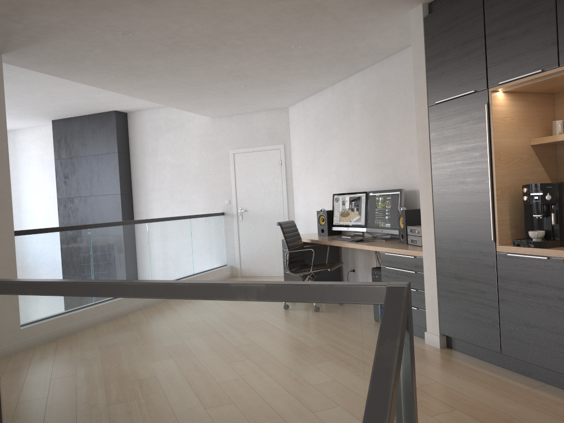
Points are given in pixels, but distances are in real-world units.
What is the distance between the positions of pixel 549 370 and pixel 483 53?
208cm

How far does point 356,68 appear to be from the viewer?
220 inches

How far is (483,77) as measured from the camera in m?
3.28

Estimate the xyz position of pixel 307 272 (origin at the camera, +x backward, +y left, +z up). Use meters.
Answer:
(-5.41, -0.28, -0.67)

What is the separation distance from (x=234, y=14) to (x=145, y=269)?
3.66m

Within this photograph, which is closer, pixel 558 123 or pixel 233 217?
pixel 558 123

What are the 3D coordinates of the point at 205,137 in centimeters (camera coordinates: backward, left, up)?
(-830, 130, 126)

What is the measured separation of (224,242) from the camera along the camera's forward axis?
27.0ft

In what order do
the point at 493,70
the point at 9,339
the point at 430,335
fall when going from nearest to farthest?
1. the point at 9,339
2. the point at 493,70
3. the point at 430,335

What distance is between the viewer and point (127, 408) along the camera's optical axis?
1.59 metres

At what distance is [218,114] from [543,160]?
5.52 metres

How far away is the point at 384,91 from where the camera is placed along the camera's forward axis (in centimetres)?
533

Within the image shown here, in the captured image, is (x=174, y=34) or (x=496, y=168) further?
(x=174, y=34)

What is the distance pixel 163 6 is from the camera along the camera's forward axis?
11.7ft

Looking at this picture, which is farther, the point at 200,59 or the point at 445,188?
the point at 200,59

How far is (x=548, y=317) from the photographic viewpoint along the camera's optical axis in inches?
116

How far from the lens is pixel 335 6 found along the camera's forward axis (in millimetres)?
3752

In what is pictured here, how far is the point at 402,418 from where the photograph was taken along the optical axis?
1.19 meters

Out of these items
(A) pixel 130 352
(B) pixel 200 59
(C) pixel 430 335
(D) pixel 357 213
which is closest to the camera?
(A) pixel 130 352

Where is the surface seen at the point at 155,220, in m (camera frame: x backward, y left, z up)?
(-6.48, 1.68, -0.11)

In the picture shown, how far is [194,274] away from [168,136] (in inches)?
105

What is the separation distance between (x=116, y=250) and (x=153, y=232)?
0.75 m

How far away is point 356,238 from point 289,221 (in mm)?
817
